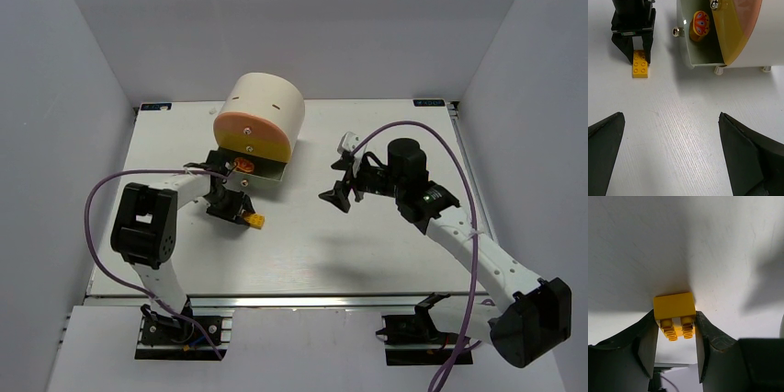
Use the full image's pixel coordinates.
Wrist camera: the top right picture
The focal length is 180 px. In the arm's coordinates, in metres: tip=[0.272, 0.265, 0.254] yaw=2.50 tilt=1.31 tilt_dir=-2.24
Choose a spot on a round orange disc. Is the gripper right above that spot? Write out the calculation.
Round orange disc: pixel (698, 25)
Going straight down, the gripper lands at: (660, 153)
Gap right in the image ≈ 0.070 m
Gap up in the image ≈ 0.276 m
Image right, in the arm's axes = (cos(yaw), sin(yaw)) = (cos(2.50), sin(2.50)) = (-0.801, 0.598)
Image up, in the arm's axes = (-sin(yaw), cos(yaw)) = (-0.598, -0.801)
Move = gap right · image right + gap up · image up = 0.070 · (-0.801, 0.598) + 0.276 · (-0.598, -0.801) = (-0.221, -0.179) m
Target = tip + move = (0.272, 0.265) + (-0.221, -0.179) = (0.051, 0.086) m
Length of the move = √((-0.221)² + (-0.179)²) = 0.284 m
Lined up (within 0.02 m)? 0.284 ≥ 0.02, so no
